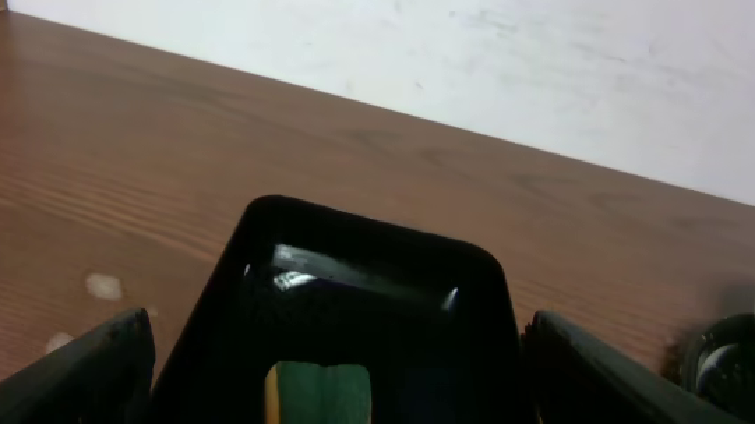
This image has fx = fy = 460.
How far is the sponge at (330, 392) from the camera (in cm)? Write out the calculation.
True span: about 5.2 cm
Endpoints: (277, 392), (370, 392)
Span in the image = 370 - 277 = 93 px
Depth = focal length * true span / span in the image = 460 * 5.2 / 93 = 25.7 cm
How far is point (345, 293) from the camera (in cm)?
32.8
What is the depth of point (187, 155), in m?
0.433
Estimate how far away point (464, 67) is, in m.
0.561
